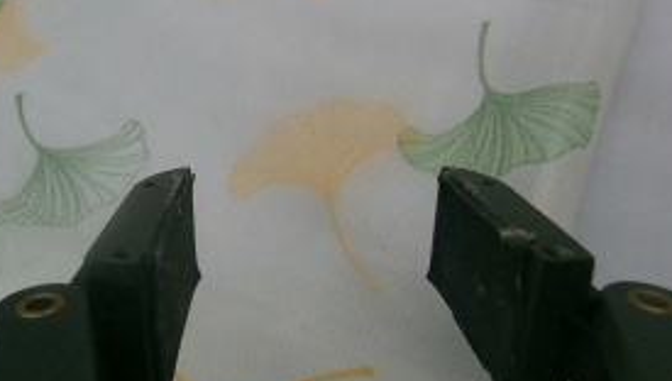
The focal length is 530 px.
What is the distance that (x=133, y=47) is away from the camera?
182 mm

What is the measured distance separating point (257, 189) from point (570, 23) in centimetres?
10.8

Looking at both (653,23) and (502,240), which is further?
(653,23)

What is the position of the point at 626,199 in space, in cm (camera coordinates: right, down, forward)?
(7.4, 0.2, 14.3)

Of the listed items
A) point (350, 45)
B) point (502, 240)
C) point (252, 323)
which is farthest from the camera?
point (350, 45)

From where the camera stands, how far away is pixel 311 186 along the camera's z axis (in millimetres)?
151

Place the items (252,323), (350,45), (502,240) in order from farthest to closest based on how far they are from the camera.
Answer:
(350,45) > (252,323) > (502,240)

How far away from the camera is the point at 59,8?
195 mm

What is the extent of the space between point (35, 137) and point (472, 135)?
138 millimetres

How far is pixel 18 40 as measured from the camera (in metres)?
0.190

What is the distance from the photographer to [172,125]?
0.165 m

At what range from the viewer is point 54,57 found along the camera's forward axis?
0.183 m

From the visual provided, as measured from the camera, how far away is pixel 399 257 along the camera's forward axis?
13.9cm

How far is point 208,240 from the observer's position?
0.478ft

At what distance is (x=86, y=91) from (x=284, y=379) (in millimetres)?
118

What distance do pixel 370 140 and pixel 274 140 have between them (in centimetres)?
2.8

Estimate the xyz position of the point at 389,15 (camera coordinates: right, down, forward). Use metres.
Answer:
(0.017, -0.057, 0.177)

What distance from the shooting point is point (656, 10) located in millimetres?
168

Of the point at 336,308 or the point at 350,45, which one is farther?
the point at 350,45

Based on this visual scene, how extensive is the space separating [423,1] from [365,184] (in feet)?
0.231

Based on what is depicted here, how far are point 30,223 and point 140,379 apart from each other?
0.346 ft

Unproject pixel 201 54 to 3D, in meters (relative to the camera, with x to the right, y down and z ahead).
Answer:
(-0.046, -0.046, 0.177)
